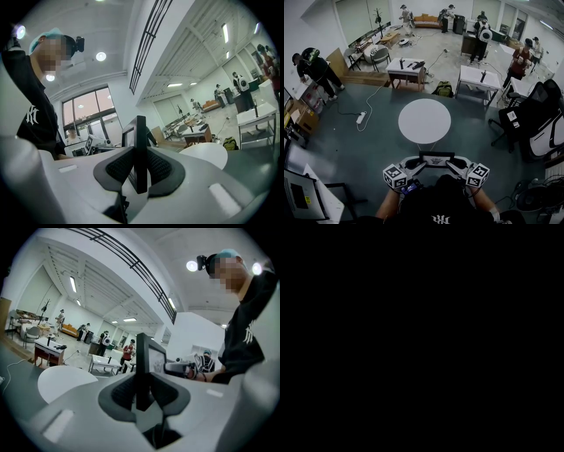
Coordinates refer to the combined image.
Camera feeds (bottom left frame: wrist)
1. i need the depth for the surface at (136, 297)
roughly 165.7 cm
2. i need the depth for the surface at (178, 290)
roughly 314.8 cm
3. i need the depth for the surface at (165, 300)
roughly 258.7 cm
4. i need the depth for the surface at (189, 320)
roughly 264.8 cm
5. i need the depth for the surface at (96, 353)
roughly 296.7 cm
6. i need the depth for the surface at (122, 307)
roughly 291.5 cm
